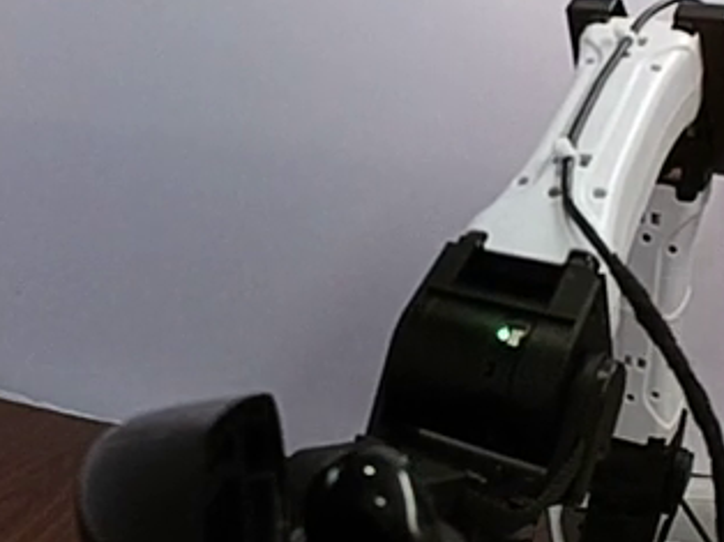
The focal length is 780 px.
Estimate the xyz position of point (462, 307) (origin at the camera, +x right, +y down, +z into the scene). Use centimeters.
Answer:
(3.7, 1.3, 28.1)

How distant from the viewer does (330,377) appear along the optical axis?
827 mm

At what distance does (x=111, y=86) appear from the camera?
81.3 cm

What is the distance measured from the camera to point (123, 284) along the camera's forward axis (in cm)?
84.7

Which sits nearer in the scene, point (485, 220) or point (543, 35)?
point (485, 220)

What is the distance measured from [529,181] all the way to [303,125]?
0.504 meters

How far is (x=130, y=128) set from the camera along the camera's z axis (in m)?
0.817

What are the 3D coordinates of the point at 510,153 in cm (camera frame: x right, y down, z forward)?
(14.9, -11.8, 76.3)

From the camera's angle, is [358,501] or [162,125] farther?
[162,125]

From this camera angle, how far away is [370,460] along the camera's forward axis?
0.275 feet

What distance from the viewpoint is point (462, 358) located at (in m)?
0.271

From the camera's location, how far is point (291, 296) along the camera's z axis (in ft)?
2.688

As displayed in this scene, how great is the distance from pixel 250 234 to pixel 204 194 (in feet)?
0.217

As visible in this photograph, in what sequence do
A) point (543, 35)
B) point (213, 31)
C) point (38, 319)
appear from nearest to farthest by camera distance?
point (543, 35) → point (213, 31) → point (38, 319)

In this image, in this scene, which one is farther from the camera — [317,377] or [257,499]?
[317,377]

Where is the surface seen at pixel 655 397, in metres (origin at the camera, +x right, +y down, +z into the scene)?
(0.204, 0.089, 0.508)

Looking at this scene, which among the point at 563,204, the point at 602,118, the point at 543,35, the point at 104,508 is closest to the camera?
the point at 104,508

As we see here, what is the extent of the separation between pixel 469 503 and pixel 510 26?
60.6 centimetres

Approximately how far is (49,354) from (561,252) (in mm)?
749

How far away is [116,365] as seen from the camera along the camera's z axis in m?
0.864

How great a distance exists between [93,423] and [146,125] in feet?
1.083

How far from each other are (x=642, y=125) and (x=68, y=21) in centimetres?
70.4

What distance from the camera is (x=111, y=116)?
819 mm
